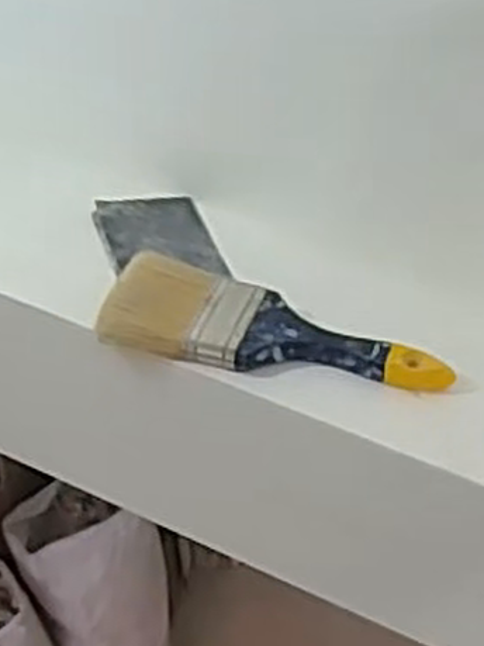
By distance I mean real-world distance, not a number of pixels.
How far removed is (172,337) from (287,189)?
168 mm

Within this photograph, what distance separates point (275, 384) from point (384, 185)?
7.34 inches

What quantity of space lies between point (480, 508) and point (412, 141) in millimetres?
265

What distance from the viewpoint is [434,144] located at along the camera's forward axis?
784mm

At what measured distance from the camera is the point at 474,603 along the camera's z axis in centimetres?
72.8

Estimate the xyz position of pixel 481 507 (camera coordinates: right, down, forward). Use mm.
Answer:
(163, 125, 726)

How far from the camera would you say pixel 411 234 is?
783 millimetres

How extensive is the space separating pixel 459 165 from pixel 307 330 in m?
0.174

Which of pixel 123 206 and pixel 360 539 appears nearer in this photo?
pixel 360 539

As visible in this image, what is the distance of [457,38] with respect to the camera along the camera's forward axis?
2.590 feet

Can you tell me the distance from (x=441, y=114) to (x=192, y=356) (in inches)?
9.96

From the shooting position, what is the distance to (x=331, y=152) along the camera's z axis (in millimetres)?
812

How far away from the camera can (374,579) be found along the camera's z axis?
2.476 ft

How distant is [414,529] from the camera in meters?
0.745

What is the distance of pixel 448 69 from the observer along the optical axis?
0.791 m

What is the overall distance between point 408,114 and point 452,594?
0.342 m

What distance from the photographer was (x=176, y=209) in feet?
2.790

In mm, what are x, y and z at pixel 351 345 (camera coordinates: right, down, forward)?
(71, 15, 703)

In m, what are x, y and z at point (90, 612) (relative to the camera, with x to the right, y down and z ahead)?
(-0.399, 0.766, 2.867)
